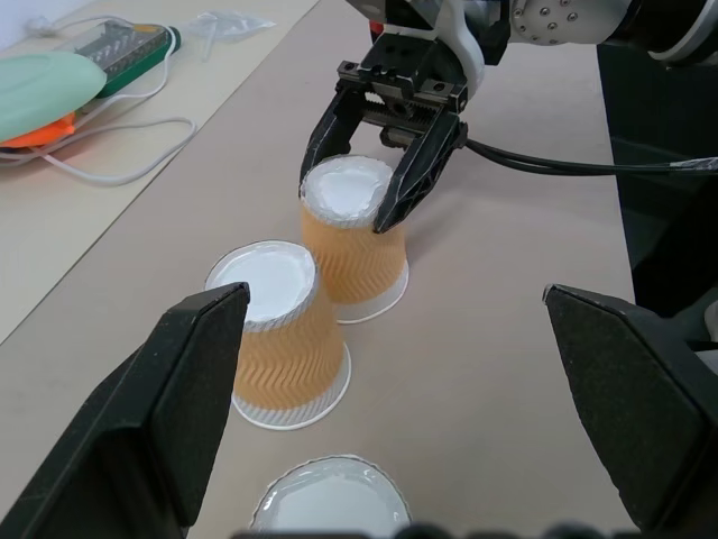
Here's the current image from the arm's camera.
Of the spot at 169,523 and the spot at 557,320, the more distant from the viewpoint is the spot at 557,320.
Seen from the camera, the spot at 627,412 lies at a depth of 73 mm.
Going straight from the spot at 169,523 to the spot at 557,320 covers 82 mm.
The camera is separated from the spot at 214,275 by 201 mm.
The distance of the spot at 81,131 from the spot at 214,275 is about 353 mm.
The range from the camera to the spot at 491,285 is 291 mm.
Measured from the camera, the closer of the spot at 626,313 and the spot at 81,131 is the spot at 626,313.
